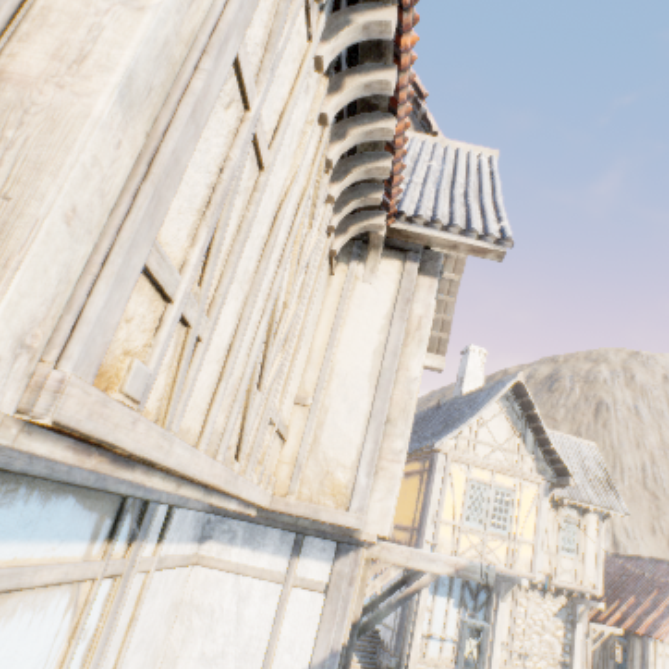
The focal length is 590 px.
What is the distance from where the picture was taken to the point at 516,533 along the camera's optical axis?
18.9m

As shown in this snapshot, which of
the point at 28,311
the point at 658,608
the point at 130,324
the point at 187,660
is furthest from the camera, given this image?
the point at 658,608

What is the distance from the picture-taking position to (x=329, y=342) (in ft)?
20.1

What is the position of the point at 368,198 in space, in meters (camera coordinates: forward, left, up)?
(5.44, -0.34, 1.29)

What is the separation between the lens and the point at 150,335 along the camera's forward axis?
2185 millimetres

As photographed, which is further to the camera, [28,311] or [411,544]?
[411,544]

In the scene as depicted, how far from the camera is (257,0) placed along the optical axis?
222 cm

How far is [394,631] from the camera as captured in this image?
19944 mm

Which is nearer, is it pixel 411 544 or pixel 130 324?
pixel 130 324

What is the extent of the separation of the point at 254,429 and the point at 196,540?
2.21 m

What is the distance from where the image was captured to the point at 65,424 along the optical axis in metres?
1.68

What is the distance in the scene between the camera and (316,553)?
6.12m

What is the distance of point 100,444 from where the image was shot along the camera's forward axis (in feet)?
6.28

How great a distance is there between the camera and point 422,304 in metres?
6.36

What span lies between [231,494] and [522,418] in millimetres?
17627

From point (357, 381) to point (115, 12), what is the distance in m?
4.62

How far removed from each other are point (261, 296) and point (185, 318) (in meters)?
1.25

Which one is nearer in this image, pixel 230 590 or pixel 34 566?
pixel 34 566

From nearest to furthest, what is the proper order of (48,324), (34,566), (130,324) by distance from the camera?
(48,324), (130,324), (34,566)

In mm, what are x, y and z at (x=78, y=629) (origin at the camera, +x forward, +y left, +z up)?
(3754, 1404, -1633)

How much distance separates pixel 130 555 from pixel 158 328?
8.52 ft

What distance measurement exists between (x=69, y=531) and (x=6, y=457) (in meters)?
0.99

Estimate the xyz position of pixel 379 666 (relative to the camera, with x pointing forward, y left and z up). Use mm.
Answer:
(19876, -1608, -10356)
